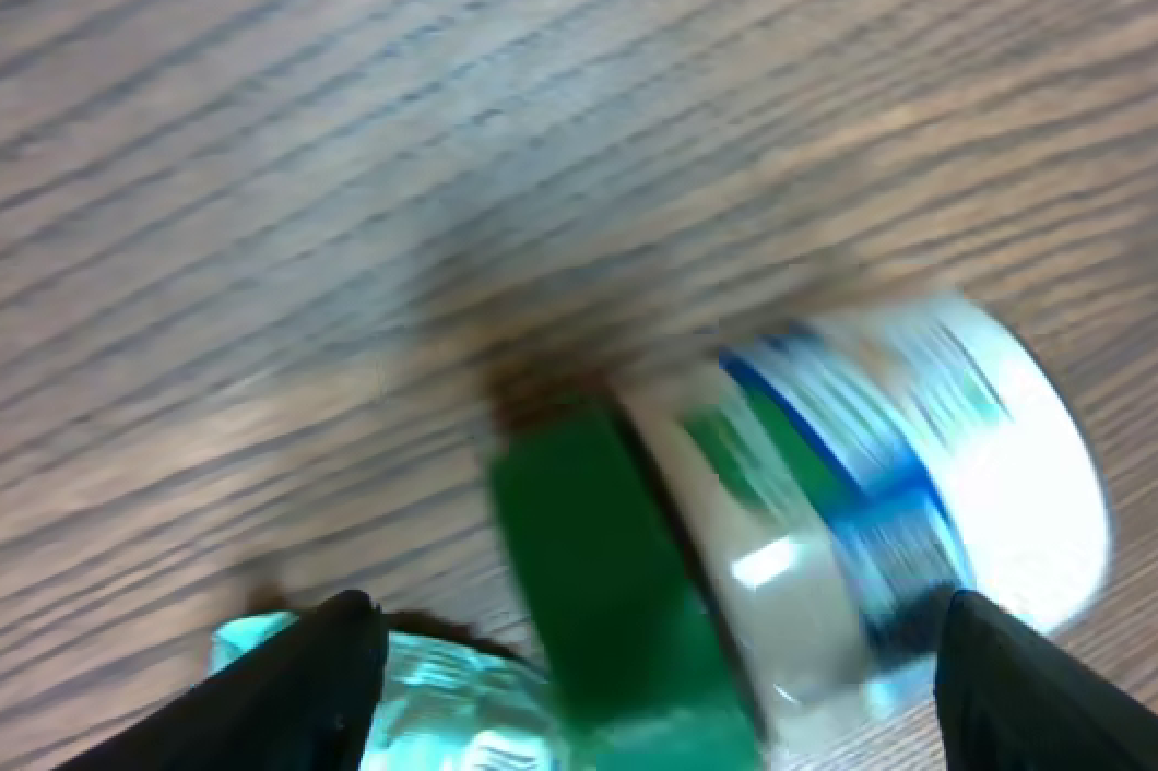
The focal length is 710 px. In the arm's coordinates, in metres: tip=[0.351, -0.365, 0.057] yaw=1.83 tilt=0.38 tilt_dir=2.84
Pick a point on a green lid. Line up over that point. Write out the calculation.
Green lid: pixel (604, 597)
Where the gripper would land: (645, 631)
Gap right in the picture ≈ -0.005 m
Gap up in the picture ≈ 0.003 m
Picture right, in the arm's axes = (cos(yaw), sin(yaw)) = (cos(1.83), sin(1.83)) = (-0.256, 0.967)
Picture up, in the arm's axes = (-sin(yaw), cos(yaw)) = (-0.967, -0.256)
Move = gap right × picture right + gap up × picture up = -0.005 × (-0.256, 0.967) + 0.003 × (-0.967, -0.256) = (-0.002, -0.006) m
Goal = tip + move = (0.351, -0.365) + (-0.002, -0.006) = (0.349, -0.371) m
Distance to move = √((-0.002)² + (-0.006)²) = 0.006 m
Lined up before moving (within 0.02 m)? 0.006 < 0.02, so yes
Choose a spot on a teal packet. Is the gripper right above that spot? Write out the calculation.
Teal packet: pixel (442, 695)
Where the gripper would land: (645, 631)
Gap right in the picture ≈ -0.032 m
Gap up in the picture ≈ -0.037 m
Picture right, in the arm's axes = (cos(yaw), sin(yaw)) = (cos(1.83), sin(1.83)) = (-0.256, 0.967)
Picture up, in the arm's axes = (-sin(yaw), cos(yaw)) = (-0.967, -0.256)
Move = gap right × picture right + gap up × picture up = -0.032 × (-0.256, 0.967) + (-0.037) × (-0.967, -0.256) = (0.044, -0.021) m
Goal = tip + move = (0.351, -0.365) + (0.044, -0.021) = (0.395, -0.386) m
Distance to move = √(0.044² + (-0.021)²) = 0.049 m
Lined up (within 0.02 m)? 0.049 ≥ 0.02, so no
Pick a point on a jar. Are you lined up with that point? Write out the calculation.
Jar: pixel (868, 509)
Where the gripper would land: (645, 631)
Gap right in the picture ≈ 0.032 m
Gap up in the picture ≈ 0.015 m
Picture right, in the arm's axes = (cos(yaw), sin(yaw)) = (cos(1.83), sin(1.83)) = (-0.256, 0.967)
Picture up, in the arm's axes = (-sin(yaw), cos(yaw)) = (-0.967, -0.256)
Move = gap right × picture right + gap up × picture up = 0.032 × (-0.256, 0.967) + 0.015 × (-0.967, -0.256) = (-0.023, 0.027) m
Goal = tip + move = (0.351, -0.365) + (-0.023, 0.027) = (0.328, -0.338) m
Distance to move = √((-0.023)² + 0.027²) = 0.035 m
Lined up (within 0.02 m)? 0.035 ≥ 0.02, so no
